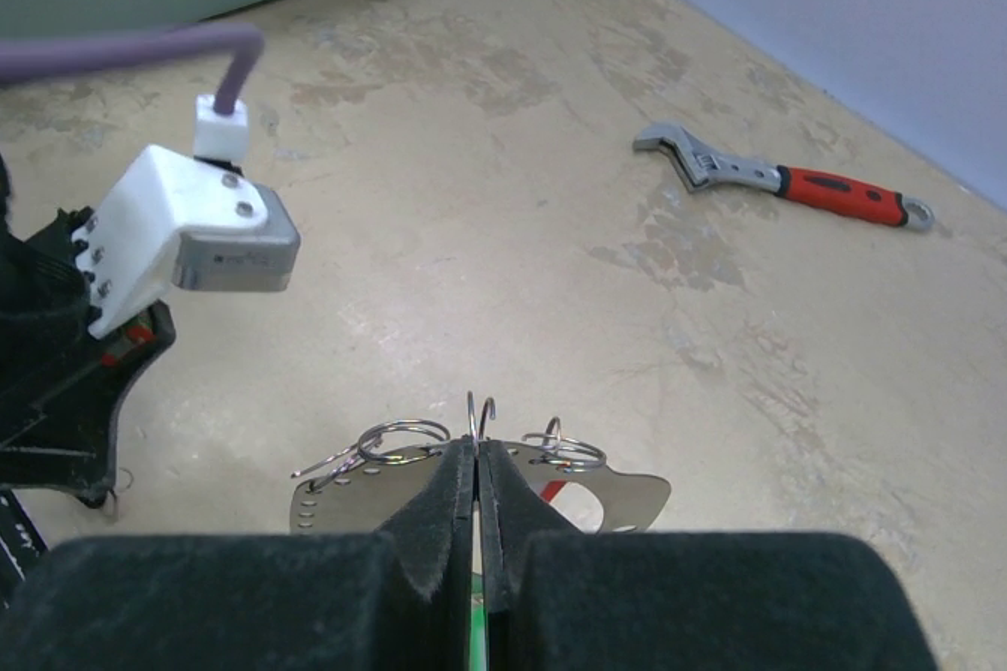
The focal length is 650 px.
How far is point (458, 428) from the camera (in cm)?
38.3
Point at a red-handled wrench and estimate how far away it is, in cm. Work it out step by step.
Pixel: (830, 191)
Edges: (633, 142), (919, 230)
Size in pixels = √((919 - 633)² + (230 - 142)²) = 299 px
Actual size ≈ 24.7 cm
Distance from the camera = focal length · actual size / size in pixels = 650 · 24.7 / 299 = 53.7 cm
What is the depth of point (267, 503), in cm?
34.5
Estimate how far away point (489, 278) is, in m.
0.446
